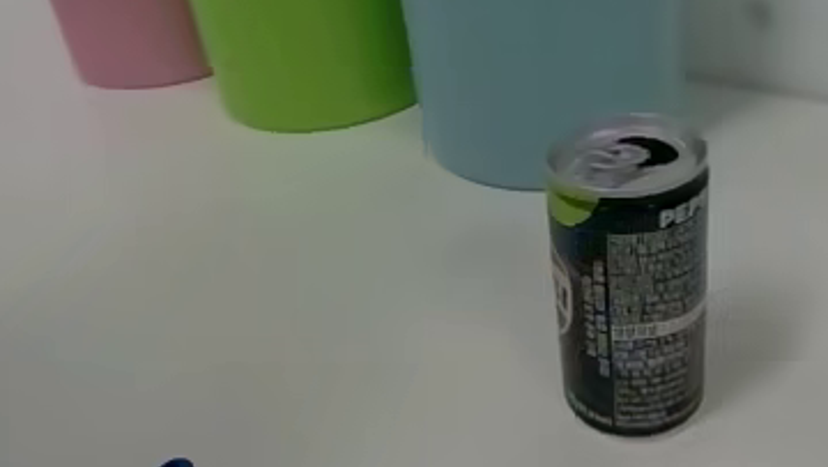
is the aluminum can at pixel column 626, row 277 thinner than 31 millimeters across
No.
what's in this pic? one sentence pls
A small, dark, opened Pepsi can stands on a white surface in front of pink, green and blue containers, with a bit of something dark blue at the bottom edge.
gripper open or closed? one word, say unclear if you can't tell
Unclear
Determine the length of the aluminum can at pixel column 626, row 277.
110 millimeters.
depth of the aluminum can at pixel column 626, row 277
281 millimeters.
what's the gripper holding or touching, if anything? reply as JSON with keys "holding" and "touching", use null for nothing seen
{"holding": null, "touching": null}
